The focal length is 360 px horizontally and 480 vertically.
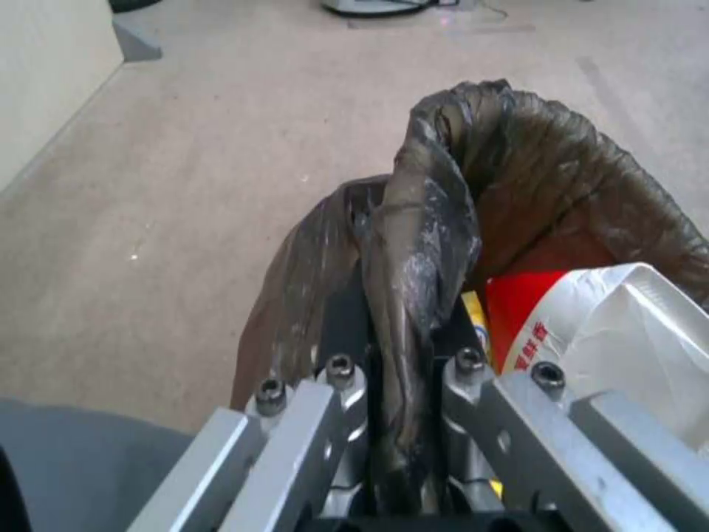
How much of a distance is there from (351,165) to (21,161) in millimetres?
874

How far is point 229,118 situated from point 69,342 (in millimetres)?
618

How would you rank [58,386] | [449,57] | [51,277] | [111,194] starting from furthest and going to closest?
[449,57] > [111,194] > [51,277] > [58,386]

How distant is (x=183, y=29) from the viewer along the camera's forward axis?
4.919 feet

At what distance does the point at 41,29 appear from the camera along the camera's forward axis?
0.995 meters

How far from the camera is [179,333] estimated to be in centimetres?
64.5

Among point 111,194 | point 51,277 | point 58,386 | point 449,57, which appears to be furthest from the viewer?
point 449,57

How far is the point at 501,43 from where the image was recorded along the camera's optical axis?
124.8 centimetres

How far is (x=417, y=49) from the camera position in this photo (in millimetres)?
1262

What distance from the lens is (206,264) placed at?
0.734m

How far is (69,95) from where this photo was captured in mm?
1085

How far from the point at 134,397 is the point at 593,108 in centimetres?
121.0

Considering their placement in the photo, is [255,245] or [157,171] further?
[157,171]

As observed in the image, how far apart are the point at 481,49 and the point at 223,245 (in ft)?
3.316

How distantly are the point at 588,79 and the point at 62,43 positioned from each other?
5.225 feet

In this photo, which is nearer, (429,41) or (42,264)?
(42,264)

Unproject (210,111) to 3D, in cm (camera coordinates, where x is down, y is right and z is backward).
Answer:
(-36.0, -43.8, -108.8)

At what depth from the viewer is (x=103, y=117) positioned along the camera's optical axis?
3.630ft

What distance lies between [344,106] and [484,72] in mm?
462

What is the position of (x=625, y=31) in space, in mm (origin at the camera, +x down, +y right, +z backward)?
(-630, 957, -1253)

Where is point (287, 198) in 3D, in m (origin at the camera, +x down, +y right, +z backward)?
(-0.124, -0.155, -0.841)

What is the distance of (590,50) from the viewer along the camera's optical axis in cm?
119.0

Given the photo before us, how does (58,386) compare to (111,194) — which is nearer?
(58,386)
